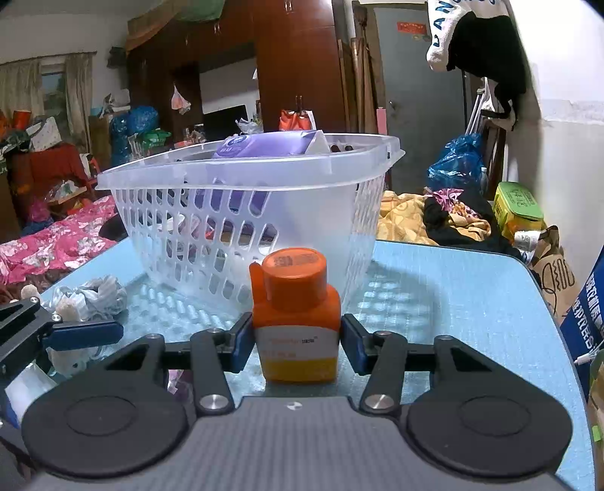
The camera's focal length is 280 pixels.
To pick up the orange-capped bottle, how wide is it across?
A gripper closing on the orange-capped bottle needs an opening of about 4.0 centimetres.
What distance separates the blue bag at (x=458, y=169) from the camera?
The distance between the lens and the blue bag at (x=458, y=169) is 125.0 centimetres.
